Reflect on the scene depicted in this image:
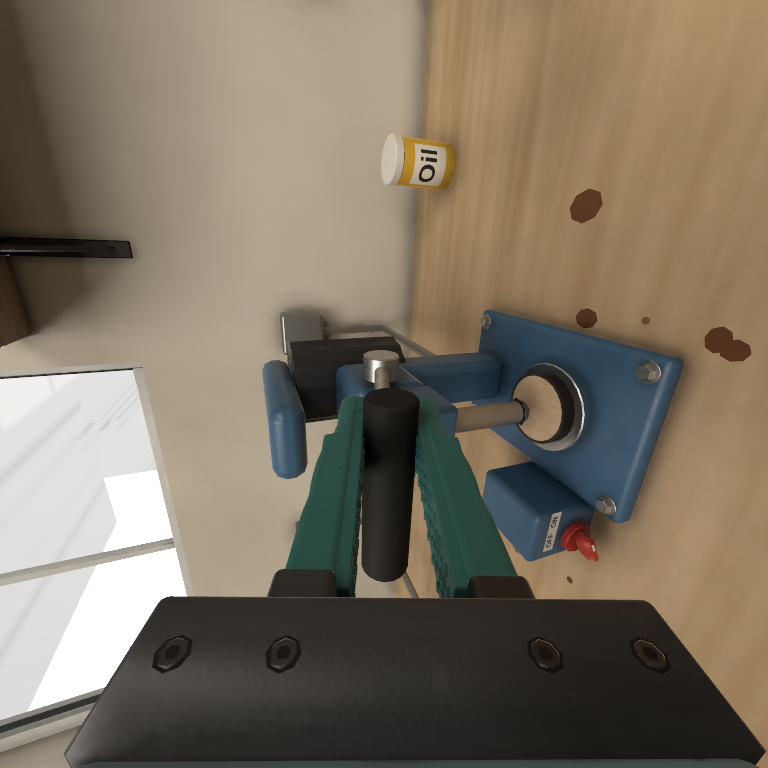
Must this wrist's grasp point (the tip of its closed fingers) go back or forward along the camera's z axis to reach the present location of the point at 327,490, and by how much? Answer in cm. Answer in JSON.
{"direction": "back", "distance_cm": 7.0}

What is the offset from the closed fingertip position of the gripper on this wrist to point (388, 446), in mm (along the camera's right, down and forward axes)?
(0, 9, -38)

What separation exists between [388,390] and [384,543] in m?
0.065

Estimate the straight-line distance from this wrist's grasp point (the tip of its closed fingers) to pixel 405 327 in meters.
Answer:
0.552

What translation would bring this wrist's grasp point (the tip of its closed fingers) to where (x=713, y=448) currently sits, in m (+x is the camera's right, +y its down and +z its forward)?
(0.227, 0.031, 0.075)

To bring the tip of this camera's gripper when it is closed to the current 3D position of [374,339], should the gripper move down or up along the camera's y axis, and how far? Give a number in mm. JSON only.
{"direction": "up", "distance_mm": 65}

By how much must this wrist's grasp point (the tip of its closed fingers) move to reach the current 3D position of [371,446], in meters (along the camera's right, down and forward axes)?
(-0.007, 0.010, -0.035)

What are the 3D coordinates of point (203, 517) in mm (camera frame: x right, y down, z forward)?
(-360, 266, 695)

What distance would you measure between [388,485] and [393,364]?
0.567 feet

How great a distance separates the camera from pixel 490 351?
436 mm

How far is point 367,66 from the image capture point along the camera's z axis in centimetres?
53.1

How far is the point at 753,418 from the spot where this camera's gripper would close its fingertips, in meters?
0.239

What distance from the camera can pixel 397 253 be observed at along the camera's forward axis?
25.43 inches

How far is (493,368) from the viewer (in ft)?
1.321

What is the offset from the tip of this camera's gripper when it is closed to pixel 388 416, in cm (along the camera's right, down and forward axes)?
(0.0, -0.2, -4.2)

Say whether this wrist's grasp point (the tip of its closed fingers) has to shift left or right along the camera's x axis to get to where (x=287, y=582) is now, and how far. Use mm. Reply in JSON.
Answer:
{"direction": "left", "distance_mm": 20}

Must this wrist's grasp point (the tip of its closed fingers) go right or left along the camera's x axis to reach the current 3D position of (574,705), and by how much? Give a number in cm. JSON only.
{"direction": "right", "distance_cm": 2.2}

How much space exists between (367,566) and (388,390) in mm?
80

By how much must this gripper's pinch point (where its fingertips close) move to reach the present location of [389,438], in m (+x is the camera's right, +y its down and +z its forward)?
(0.000, 0.006, -0.039)

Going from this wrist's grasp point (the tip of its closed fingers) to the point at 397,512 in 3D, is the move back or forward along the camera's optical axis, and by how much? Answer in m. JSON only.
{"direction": "back", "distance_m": 0.026}
